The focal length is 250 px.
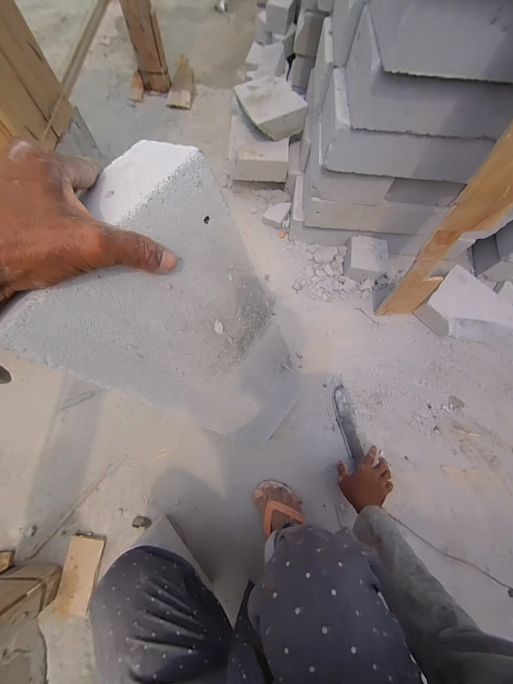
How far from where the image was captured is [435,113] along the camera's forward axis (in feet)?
1.592

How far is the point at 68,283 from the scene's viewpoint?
0.544 feet

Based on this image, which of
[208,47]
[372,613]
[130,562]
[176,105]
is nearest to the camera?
[372,613]

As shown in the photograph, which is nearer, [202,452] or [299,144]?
[202,452]

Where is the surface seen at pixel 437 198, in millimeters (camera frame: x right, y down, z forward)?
(505, -401, 699)

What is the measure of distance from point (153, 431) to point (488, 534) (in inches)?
36.54

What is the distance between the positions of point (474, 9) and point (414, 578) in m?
0.835

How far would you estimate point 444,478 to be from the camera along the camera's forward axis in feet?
2.275

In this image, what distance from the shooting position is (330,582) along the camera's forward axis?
21.9cm

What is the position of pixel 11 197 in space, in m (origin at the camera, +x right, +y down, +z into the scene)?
(-0.131, -0.077, 0.134)

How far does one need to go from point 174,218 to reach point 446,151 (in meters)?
0.690

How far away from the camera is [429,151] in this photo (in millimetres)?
559

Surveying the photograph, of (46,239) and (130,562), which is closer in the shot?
(46,239)

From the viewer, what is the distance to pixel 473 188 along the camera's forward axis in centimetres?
46.4

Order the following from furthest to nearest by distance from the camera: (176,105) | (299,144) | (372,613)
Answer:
(176,105), (299,144), (372,613)

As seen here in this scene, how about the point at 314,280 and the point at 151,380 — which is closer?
the point at 151,380

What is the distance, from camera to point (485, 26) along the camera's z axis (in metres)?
0.368

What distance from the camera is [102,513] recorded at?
0.633 m

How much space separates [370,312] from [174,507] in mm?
819

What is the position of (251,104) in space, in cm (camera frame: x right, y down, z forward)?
(-1.7, -77.0, 81.1)

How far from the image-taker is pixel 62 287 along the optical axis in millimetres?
164

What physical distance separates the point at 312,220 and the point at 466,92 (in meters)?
0.402

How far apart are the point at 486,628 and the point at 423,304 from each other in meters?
0.813
